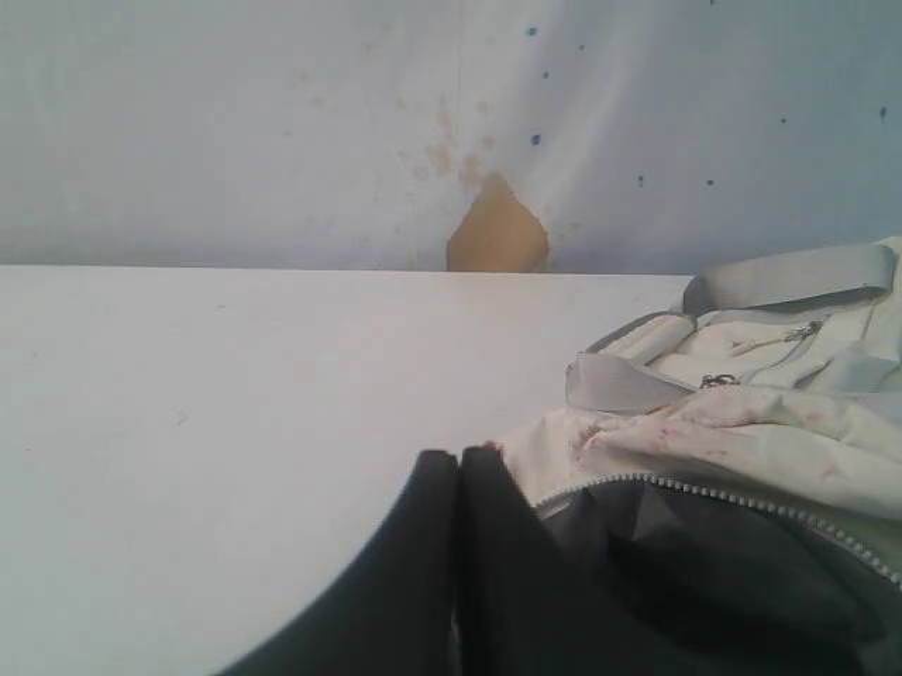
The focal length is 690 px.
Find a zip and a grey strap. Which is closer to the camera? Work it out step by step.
Zip: pixel (815, 524), depth ≈ 22.9 cm
Grey strap: pixel (856, 273), depth ≈ 49.1 cm
Depths: 22.9 < 49.1
Answer: zip
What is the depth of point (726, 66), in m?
0.696
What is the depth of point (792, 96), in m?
0.704
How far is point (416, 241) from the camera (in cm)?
80.1
